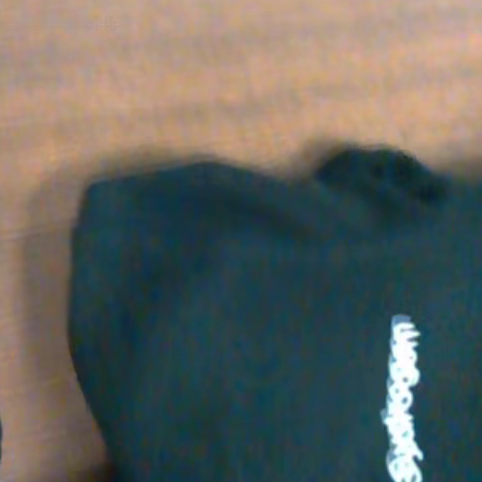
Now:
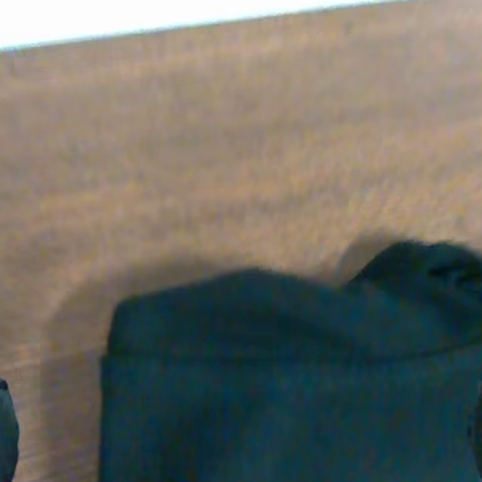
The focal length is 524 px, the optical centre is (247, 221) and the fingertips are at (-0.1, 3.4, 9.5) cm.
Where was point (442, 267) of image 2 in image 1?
[381, 167]
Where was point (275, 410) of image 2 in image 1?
[224, 279]
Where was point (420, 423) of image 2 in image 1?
[350, 297]
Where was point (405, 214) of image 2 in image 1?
[356, 122]
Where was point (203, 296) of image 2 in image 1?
[165, 182]
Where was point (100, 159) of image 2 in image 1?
[76, 58]
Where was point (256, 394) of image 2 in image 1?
[208, 265]
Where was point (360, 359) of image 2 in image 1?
[302, 240]
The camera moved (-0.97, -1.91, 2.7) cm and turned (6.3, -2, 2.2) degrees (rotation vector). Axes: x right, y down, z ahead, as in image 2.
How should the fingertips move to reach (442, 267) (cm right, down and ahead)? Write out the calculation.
Match in image 1: (381, 167)
Lens distortion: small
Corrected for the turn = (381, 167) rotated by (-6.3, 2, -2.2) degrees = (399, 219)
Disparity in y = 219 - 267 = -48 px
Pixels from centre = 219 - 221 = -2 px
Depth = (focal length · move down - pixels from centre · move ahead) / disparity = (524 · (-1.91) - (-2) · 2.7) / (-48) = (-1000.84 - (-5.4)) / (-48) = -995.44 / (-48) = 20.7 cm
Right of the camera = (x - centre x) · depth / focal length = (442 - 247) · 20.7 / 524 = 7.7 cm
Down from the camera = (y - centre y) · depth / focal length = (267 - 221) · 20.7 / 524 = 1.8 cm
Offset = (right, down, depth) - fingertips = (7.7, 1.8, 20.7) - (-0.1, 3.4, 9.5) = (7.8, -1.6, 11.2) cm
Between the fingers? no
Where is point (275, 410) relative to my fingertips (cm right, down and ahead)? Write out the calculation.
Match in image 1: (224, 279)
Lens distortion: small
Corrected for the turn = (224, 279) rotated by (-6.3, 2, -2.2) degrees = (245, 339)
Disparity in y = 339 - 410 = -71 px
Pixels from centre = 339 - 221 = 118 px
Depth = (focal length · move down - pixels from centre · move ahead) / disparity = (524 · (-1.91) - 118 · 2.7) / (-71) = (-1000.84 - 318.6) / (-71) = -1319.44 / (-71) = 18.6 cm
Right of the camera = (x - centre x) · depth / focal length = (275 - 247) · 18.6 / 524 = 1.0 cm
Down from the camera = (y - centre y) · depth / focal length = (410 - 221) · 18.6 / 524 = 6.7 cm
Offset = (right, down, depth) - fingertips = (1.0, 6.7, 18.6) - (-0.1, 3.4, 9.5) = (1.1, 3.3, 9.1) cm
Between the fingers? no
